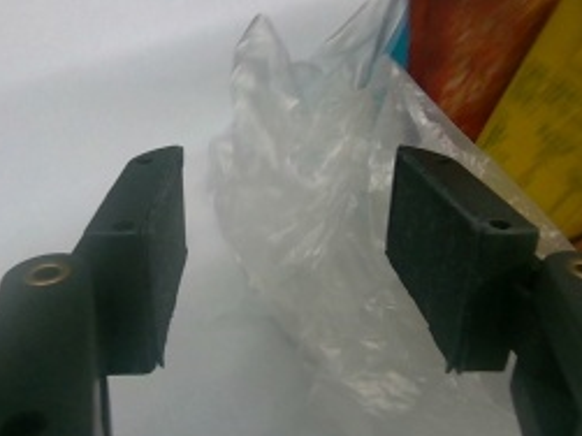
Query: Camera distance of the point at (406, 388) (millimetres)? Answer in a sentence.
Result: The point at (406, 388) appears at a camera distance of 166 millimetres.
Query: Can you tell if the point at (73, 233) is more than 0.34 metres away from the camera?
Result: No
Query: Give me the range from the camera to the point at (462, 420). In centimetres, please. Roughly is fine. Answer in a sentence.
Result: Relative to the camera, the point at (462, 420) sits at a depth of 16 centimetres.
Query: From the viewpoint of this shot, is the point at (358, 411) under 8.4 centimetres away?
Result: No
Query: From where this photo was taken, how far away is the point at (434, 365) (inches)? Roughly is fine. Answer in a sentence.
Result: The point at (434, 365) sits 7 inches from the camera.
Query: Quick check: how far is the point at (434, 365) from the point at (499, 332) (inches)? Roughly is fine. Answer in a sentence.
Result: A straight line from the point at (434, 365) to the point at (499, 332) would be 4 inches long.
